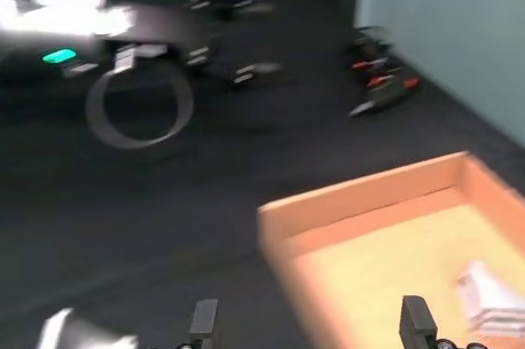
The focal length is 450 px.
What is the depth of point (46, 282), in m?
0.325
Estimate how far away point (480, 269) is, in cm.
31.3
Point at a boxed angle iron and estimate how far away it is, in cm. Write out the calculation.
Position in the image: (496, 298)
Edge pixels: (477, 330), (508, 285)
Size in the image = √((508 - 477)² + (330 - 285)²) = 55 px
Actual size ≈ 3.8 cm
Depth = focal length · actual size / size in the image = 450 · 3.8 / 55 = 31.1 cm
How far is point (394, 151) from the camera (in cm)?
47.2
